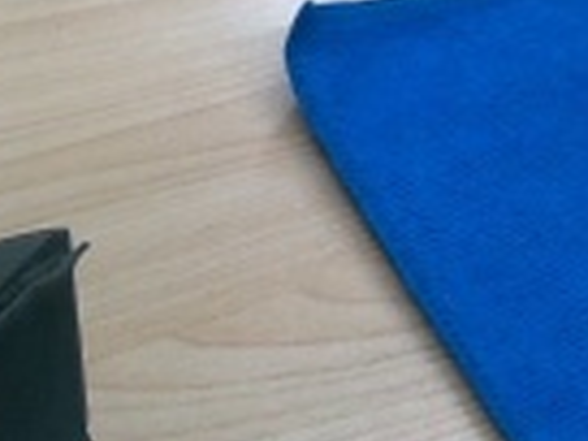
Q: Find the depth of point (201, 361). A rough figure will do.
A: ~0.19 metres.
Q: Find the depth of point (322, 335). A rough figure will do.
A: ~0.20 metres.
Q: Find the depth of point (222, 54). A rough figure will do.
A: ~0.25 metres.
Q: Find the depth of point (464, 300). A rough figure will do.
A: ~0.21 metres.
